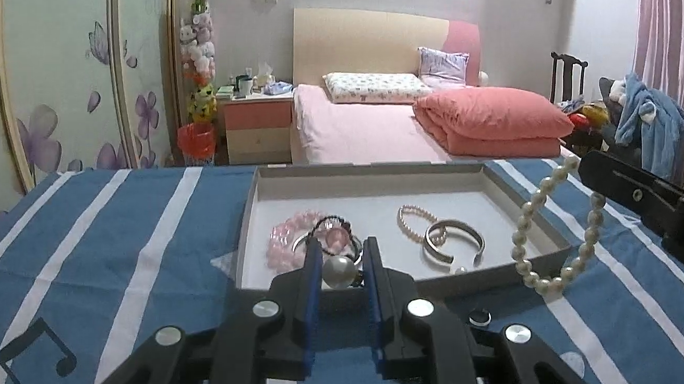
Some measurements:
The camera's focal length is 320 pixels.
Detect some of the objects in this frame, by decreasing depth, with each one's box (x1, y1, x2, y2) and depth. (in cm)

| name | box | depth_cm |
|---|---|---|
| white patterned pillow | [323, 72, 433, 104] | 189.7 |
| pink folded quilt | [413, 88, 573, 158] | 123.9 |
| white tray | [236, 163, 570, 289] | 40.5 |
| silver ring | [423, 220, 485, 265] | 30.7 |

